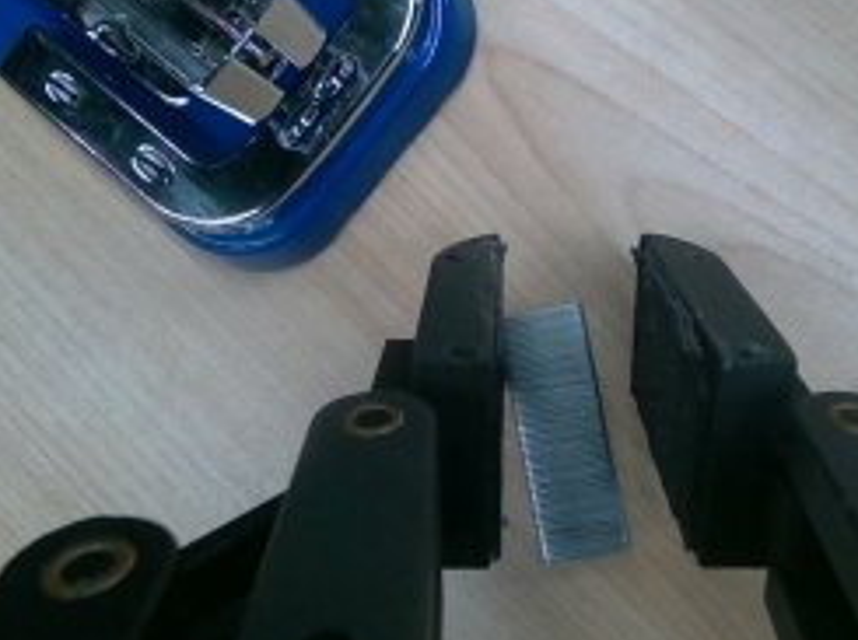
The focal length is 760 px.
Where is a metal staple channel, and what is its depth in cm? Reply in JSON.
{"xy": [551, 358], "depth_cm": 9.5}
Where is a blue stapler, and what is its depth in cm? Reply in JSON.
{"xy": [204, 5], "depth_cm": 10.1}
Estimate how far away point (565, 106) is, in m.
0.12
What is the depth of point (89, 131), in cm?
10.7
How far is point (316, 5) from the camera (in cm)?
10.6
